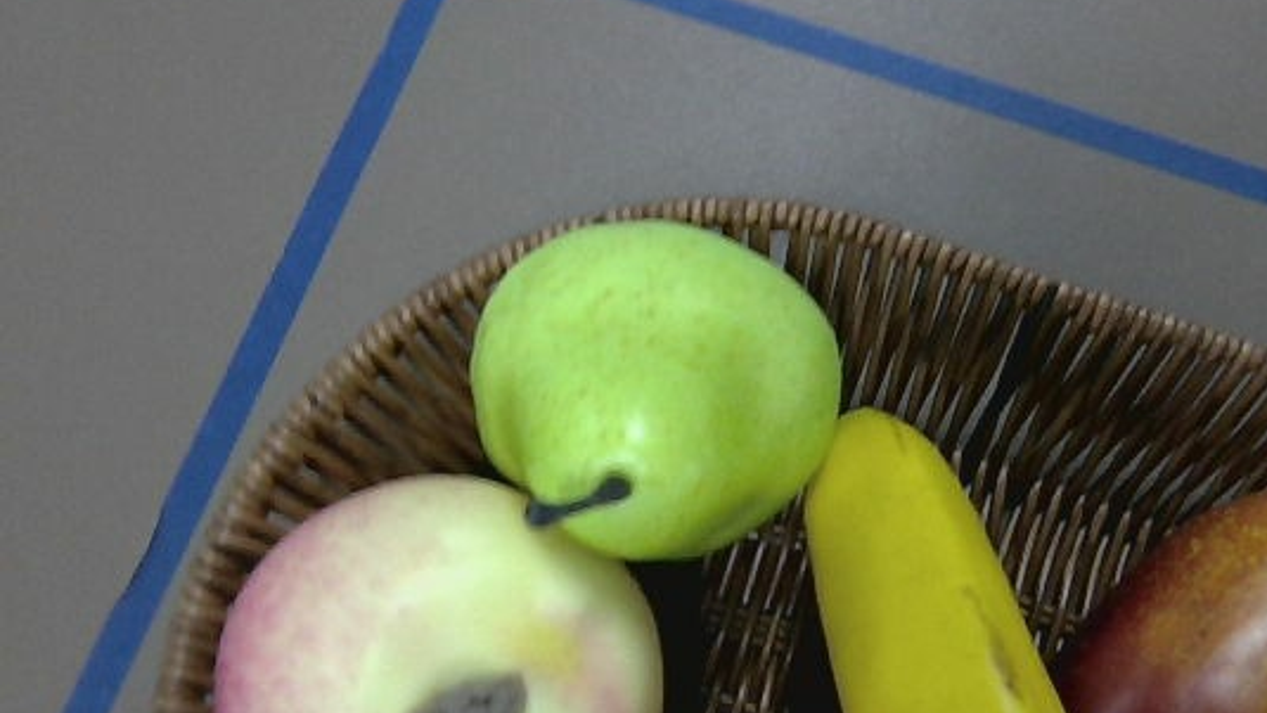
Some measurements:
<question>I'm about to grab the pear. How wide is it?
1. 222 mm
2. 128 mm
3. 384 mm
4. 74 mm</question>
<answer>4.</answer>
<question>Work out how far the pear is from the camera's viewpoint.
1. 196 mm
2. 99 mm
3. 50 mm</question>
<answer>1.</answer>
